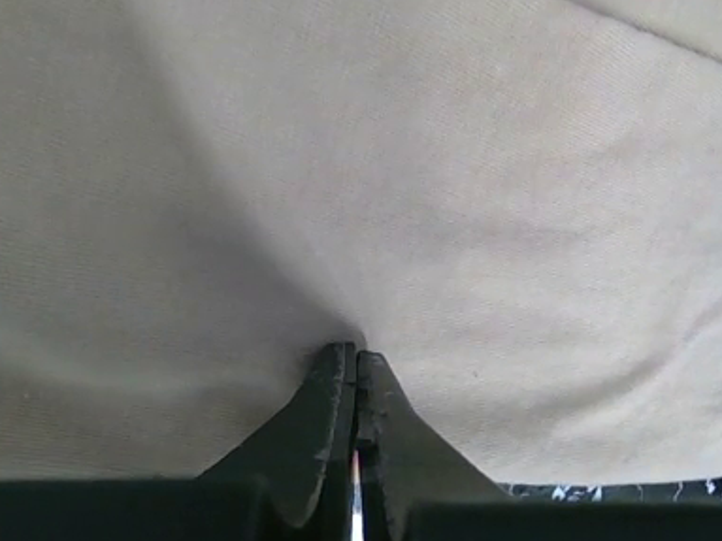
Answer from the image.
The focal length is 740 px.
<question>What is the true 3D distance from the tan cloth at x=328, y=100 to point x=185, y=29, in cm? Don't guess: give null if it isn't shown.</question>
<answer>2.8</answer>
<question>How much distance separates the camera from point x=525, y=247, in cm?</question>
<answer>16.3</answer>
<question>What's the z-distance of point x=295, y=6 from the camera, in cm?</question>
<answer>11.8</answer>
